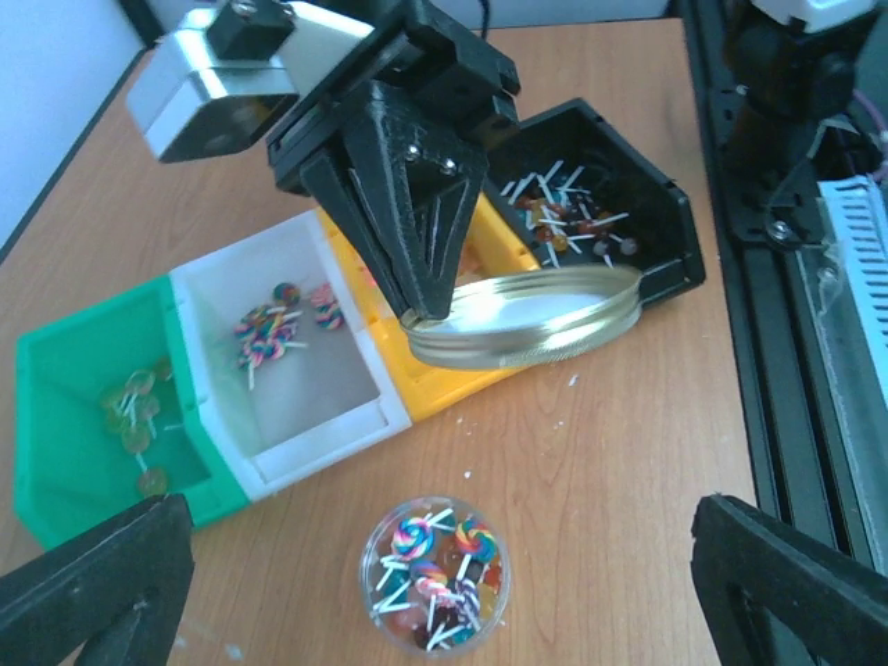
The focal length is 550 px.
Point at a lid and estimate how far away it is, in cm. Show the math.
Location: (497, 315)
Edges: (408, 338), (639, 300)
Size in the image = sqrt((639 - 408)^2 + (338 - 300)^2) = 234 px
Real size: about 7.8 cm
Distance from the camera = focal length * real size / size in the image = 550 * 7.8 / 234 = 18.3 cm
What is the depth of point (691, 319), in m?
0.42
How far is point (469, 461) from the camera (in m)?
0.39
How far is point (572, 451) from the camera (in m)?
0.38
